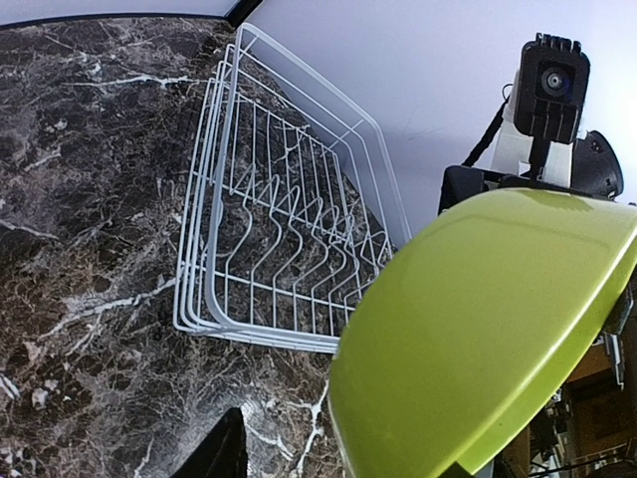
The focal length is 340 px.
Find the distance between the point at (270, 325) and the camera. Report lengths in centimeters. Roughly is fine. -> Close to 38 centimeters.
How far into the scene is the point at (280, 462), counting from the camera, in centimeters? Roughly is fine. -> 30 centimeters, roughly.
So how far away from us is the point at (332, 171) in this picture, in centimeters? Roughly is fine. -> Roughly 63 centimeters.
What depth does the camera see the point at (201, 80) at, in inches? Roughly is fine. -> Around 18 inches.
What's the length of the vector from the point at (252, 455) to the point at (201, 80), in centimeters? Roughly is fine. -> That's roughly 50 centimeters.
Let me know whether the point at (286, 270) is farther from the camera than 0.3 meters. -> Yes.
